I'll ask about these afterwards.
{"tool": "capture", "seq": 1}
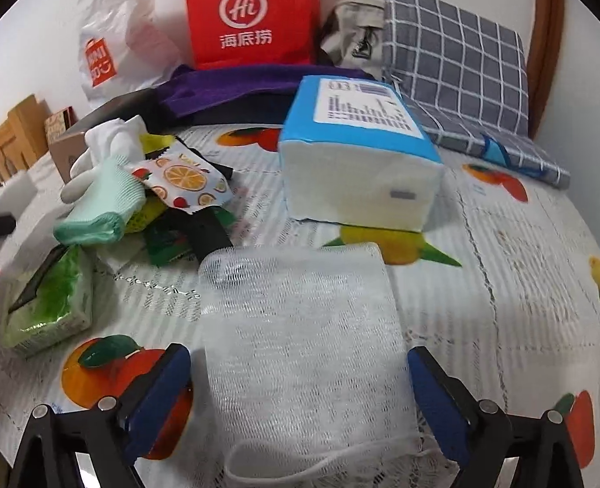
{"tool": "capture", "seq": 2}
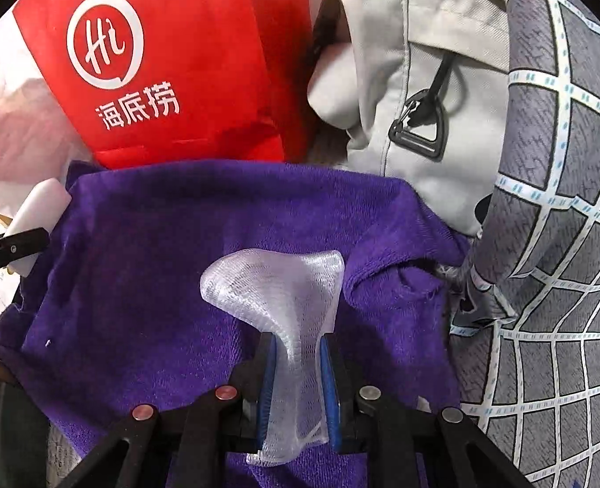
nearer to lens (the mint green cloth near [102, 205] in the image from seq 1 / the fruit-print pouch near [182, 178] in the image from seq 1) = mint green cloth
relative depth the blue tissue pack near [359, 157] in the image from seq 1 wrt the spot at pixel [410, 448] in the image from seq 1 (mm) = 52
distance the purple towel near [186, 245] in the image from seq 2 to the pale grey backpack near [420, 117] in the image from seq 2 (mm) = 177
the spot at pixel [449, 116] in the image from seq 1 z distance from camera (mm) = 305
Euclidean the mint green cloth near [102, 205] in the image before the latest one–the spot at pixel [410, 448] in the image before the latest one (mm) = 182
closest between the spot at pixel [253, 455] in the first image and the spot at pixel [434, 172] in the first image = spot at pixel [253, 455] in the first image
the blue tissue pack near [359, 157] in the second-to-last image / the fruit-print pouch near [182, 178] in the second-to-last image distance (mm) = 99
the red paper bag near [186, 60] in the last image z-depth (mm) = 129
